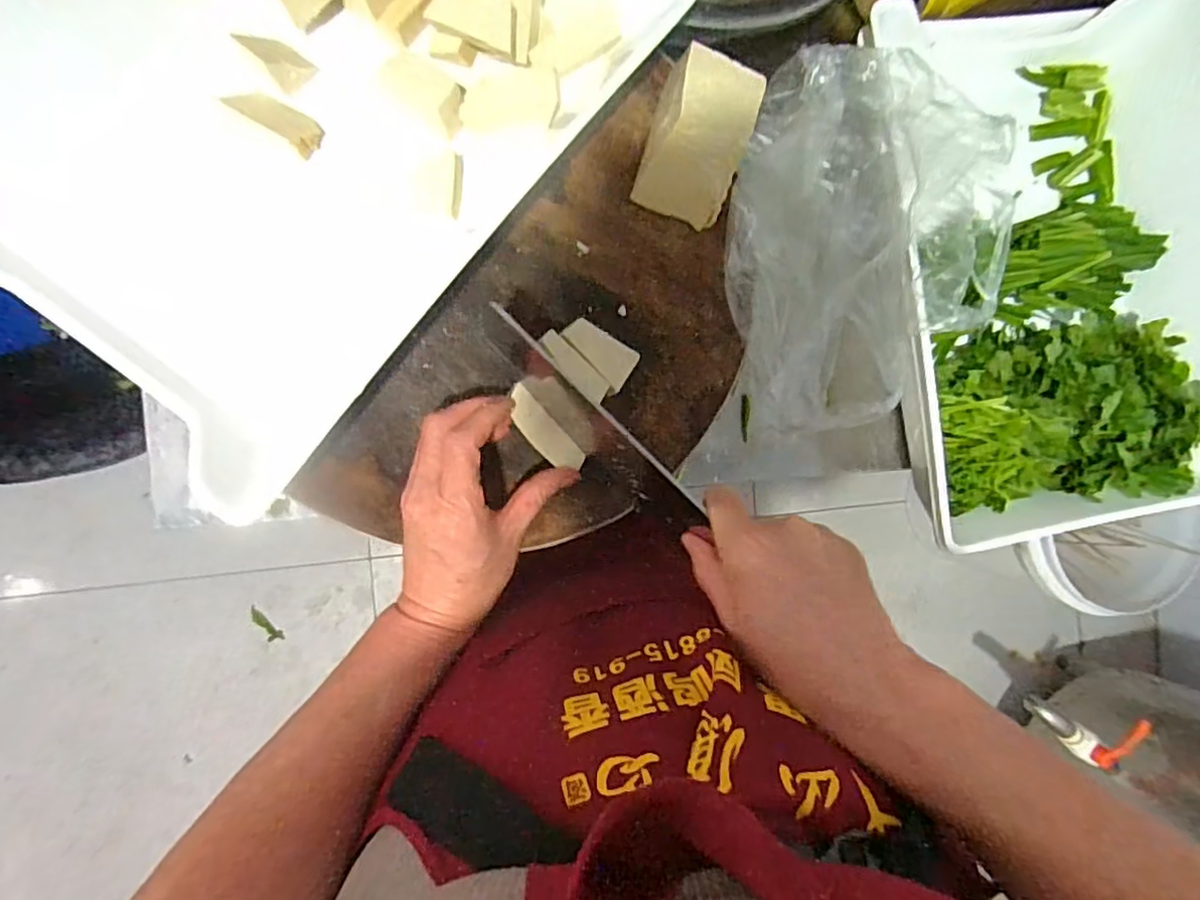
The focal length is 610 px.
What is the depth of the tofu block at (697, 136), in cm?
39.5
